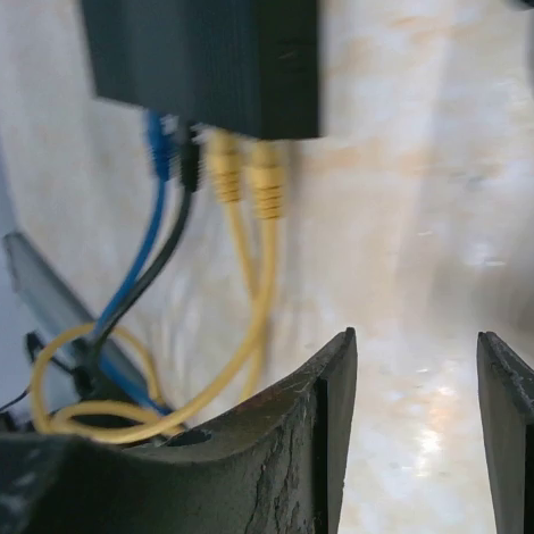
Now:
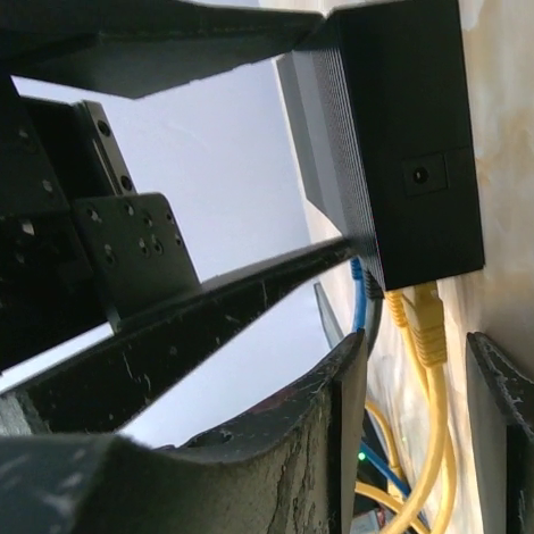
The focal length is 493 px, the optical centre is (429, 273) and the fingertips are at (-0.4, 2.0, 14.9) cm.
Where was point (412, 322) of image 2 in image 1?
[253, 183]
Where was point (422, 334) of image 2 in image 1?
[265, 191]
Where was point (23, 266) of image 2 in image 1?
out of view
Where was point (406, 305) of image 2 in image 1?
[246, 170]
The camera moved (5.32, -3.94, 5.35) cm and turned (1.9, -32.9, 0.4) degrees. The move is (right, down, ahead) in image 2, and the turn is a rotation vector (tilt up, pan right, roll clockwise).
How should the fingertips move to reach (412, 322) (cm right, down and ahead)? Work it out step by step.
Match in image 1: (253, 183)
Lens distortion: small
With the camera's turn undone = (253, 183) rotated by (-1.9, 32.9, -0.4) degrees = (545, 203)
Disparity in x = 545 - 412 = 133 px
Pixels from centre = 545 - 429 = 116 px
Depth = (focal length * move right - pixels from centre * move ahead) / disparity = (493 * 5.32 - 116 * 5.35) / 133 = (2622.76 - 620.6) / 133 = 2002.16 / 133 = 15.1 cm
Right of the camera = (x - centre x) * depth / focal length = (412 - 429) * 15.1 / 493 = -0.5 cm
Down from the camera = (y - centre y) * depth / focal length = (322 - 273) * 15.1 / 493 = 1.5 cm
Offset = (right, down, depth) - fingertips = (-0.5, 1.5, 15.1) - (-0.4, 2.0, 14.9) = (-0.1, -0.5, 0.2) cm
Between the fingers? maybe
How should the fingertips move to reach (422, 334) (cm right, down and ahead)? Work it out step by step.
Match in image 1: (265, 191)
Lens distortion: small
With the camera's turn undone = (265, 191) rotated by (-1.9, 32.9, -0.4) degrees = (556, 210)
Disparity in x = 556 - 422 = 134 px
Pixels from centre = 556 - 429 = 127 px
Depth = (focal length * move right - pixels from centre * move ahead) / disparity = (493 * 5.32 - 127 * 5.35) / 134 = (2622.76 - 679.45) / 134 = 1943.31 / 134 = 14.5 cm
Right of the camera = (x - centre x) * depth / focal length = (422 - 429) * 14.5 / 493 = -0.2 cm
Down from the camera = (y - centre y) * depth / focal length = (334 - 273) * 14.5 / 493 = 1.8 cm
Offset = (right, down, depth) - fingertips = (-0.2, 1.8, 14.5) - (-0.4, 2.0, 14.9) = (0.2, -0.2, -0.4) cm
Between the fingers? yes
